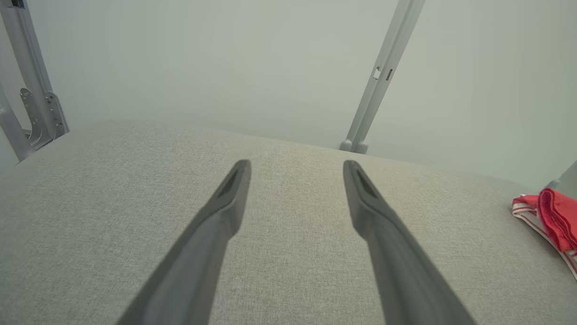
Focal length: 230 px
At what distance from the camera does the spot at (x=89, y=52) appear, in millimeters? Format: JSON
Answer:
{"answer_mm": 551}
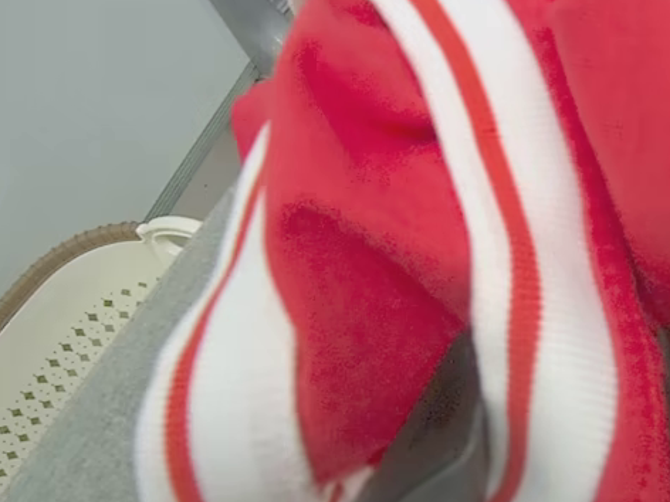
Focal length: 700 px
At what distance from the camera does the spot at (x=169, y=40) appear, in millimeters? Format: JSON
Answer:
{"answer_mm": 537}
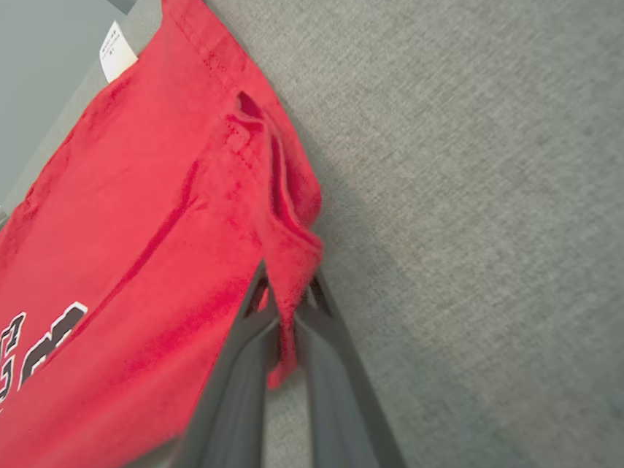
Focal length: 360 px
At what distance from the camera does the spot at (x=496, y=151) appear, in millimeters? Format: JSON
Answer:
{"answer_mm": 102}
